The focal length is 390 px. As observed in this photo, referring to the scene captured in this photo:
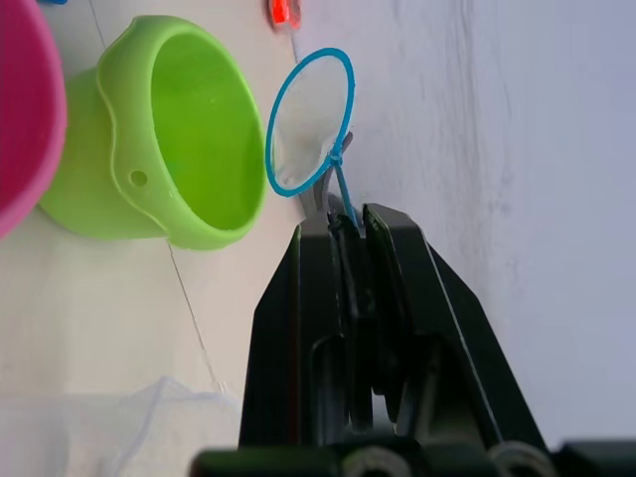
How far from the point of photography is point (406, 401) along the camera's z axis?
0.063 metres

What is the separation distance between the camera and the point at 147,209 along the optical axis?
179 millimetres

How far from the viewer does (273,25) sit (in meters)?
0.565

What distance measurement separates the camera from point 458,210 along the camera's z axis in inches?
27.07

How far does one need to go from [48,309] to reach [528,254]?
0.697m

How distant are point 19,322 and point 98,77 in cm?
13.4

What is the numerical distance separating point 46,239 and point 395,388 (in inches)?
8.92

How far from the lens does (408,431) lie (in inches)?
2.47

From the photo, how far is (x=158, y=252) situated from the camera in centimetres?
30.0

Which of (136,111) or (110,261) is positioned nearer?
(136,111)

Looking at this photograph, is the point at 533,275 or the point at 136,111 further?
the point at 533,275

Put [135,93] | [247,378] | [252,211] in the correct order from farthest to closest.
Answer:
[252,211]
[135,93]
[247,378]

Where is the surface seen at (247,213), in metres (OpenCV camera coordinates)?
(-0.043, -0.014, 0.237)

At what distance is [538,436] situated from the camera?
5.7 cm

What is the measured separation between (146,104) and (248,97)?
3.44 inches

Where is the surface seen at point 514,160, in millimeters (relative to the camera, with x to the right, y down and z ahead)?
(317, -123, 622)

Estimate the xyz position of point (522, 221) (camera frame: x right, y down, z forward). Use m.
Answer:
(0.349, -0.026, 0.658)

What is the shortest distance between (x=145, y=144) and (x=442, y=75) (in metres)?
0.569

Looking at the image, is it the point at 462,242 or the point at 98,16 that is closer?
the point at 98,16

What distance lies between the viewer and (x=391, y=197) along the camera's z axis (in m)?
0.713

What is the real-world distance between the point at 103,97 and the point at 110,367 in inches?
6.69

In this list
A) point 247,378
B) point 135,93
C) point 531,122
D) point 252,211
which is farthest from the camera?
point 531,122

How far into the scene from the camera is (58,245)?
22.2cm
